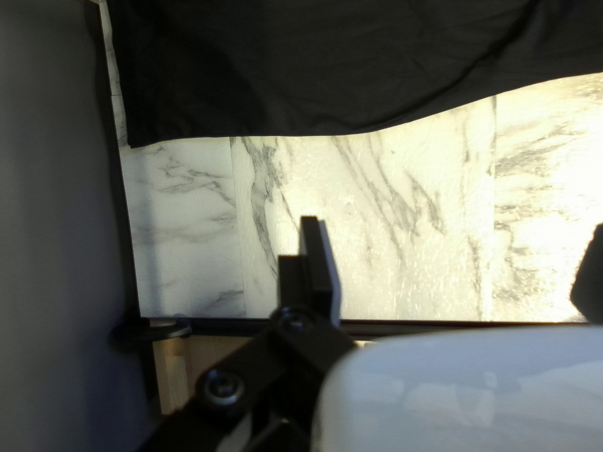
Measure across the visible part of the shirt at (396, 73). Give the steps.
True span ≈ 53.6 cm
Edge pixels: (120, 73), (591, 73)
Span in the image = 591 − 120 = 471 px
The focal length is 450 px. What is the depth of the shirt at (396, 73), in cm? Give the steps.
Depth = focal length × true span / span in the image = 450 × 53.6 / 471 = 51.2 cm
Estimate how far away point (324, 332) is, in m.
0.098
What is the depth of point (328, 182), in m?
0.553
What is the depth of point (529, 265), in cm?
52.0
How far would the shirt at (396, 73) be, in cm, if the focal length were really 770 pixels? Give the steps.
Depth = focal length × true span / span in the image = 770 × 53.6 / 471 = 87.6 cm
